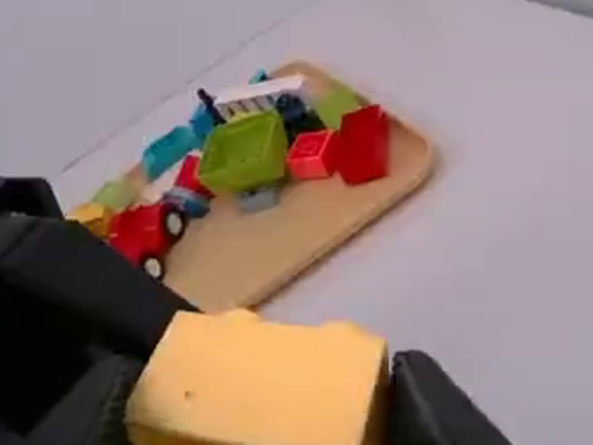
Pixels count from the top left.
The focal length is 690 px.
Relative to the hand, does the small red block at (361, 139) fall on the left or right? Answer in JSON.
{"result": "right"}
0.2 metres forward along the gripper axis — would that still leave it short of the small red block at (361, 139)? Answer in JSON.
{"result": true}
